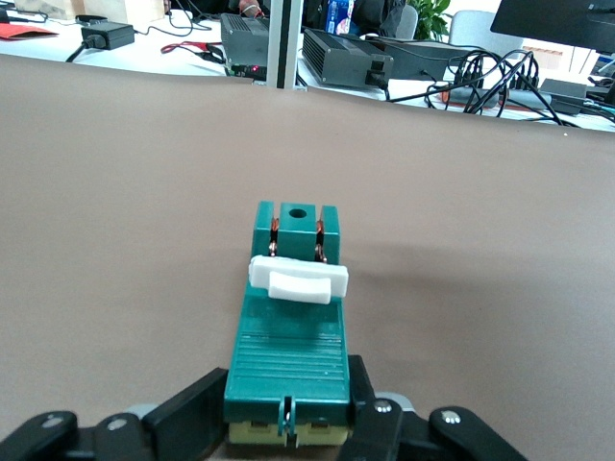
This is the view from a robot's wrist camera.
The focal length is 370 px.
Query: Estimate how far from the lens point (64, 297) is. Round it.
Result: Looks like 18cm.
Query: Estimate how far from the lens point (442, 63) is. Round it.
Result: Looks like 75cm.
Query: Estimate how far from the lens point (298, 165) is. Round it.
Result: Looks like 34cm.
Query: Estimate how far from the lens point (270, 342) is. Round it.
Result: Looks like 14cm.
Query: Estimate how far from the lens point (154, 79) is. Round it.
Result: Looks like 50cm.
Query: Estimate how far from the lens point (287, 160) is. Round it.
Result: Looks like 35cm.
